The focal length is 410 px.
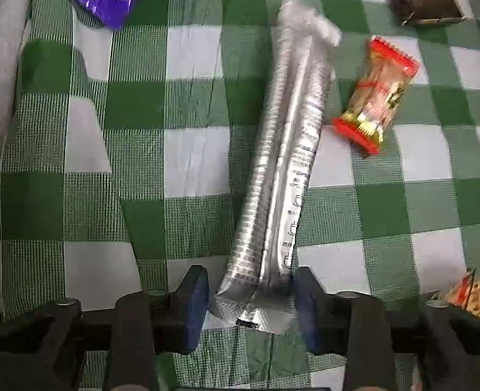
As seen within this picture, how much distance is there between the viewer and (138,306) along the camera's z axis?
0.302 ft

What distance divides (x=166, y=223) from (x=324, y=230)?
0.07 m

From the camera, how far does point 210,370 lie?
0.17 meters

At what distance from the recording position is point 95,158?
158 millimetres

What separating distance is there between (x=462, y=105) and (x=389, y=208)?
8.9 centimetres

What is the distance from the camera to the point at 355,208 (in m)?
0.19

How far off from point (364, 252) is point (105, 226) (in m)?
0.12

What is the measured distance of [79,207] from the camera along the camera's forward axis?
15.3 cm

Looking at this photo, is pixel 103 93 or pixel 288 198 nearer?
pixel 288 198

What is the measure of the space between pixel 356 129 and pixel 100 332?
152mm

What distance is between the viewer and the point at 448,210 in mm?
202

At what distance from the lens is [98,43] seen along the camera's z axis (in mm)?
192

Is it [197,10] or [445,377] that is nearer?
[445,377]

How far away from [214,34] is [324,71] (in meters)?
0.06

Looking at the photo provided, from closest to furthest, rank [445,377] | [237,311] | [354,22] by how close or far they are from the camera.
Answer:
[445,377]
[237,311]
[354,22]

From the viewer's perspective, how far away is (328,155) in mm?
198

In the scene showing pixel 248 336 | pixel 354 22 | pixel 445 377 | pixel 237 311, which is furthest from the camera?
pixel 354 22

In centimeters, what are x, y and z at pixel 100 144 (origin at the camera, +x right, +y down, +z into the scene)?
(-5.7, -2.0, 16.0)

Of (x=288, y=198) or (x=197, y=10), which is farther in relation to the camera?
(x=197, y=10)

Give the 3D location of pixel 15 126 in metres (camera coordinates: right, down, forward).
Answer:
(-0.093, -0.028, 0.150)

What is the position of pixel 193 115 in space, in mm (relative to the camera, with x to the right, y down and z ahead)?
(-22, -38, 191)

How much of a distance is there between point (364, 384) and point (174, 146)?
14.5 centimetres

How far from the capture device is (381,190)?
0.652ft
